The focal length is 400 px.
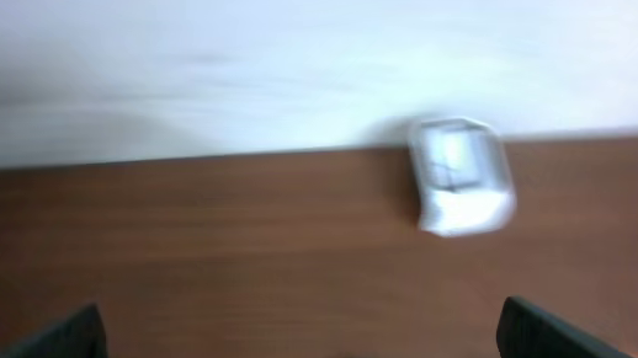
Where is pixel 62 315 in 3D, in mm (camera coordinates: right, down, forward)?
(-292, 155, 440)

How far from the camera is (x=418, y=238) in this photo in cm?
50.8

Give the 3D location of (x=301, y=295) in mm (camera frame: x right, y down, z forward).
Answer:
(-21, 136, 464)

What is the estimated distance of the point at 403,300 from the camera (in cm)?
46.5

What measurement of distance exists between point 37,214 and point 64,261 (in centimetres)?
8.5

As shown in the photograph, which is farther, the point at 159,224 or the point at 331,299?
the point at 159,224

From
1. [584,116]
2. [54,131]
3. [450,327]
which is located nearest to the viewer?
[450,327]

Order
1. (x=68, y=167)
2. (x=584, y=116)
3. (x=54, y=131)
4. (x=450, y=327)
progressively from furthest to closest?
(x=584, y=116) > (x=68, y=167) > (x=54, y=131) > (x=450, y=327)

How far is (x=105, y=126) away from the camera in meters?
0.496

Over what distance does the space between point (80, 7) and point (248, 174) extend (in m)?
0.272

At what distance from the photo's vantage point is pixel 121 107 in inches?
18.63

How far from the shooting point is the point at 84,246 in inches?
19.09

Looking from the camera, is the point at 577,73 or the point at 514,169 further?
the point at 514,169

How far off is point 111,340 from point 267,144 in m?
0.306

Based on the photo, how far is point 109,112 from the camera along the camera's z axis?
18.85 inches

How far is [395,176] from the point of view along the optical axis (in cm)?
55.6

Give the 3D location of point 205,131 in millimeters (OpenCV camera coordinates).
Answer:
(-151, -64, 526)

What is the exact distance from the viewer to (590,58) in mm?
486

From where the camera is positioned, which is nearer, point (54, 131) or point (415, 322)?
point (415, 322)

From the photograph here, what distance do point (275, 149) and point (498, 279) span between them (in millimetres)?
334

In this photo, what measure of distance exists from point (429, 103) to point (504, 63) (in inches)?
3.86

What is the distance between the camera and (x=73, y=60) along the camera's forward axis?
0.411m

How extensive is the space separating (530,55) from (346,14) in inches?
9.11
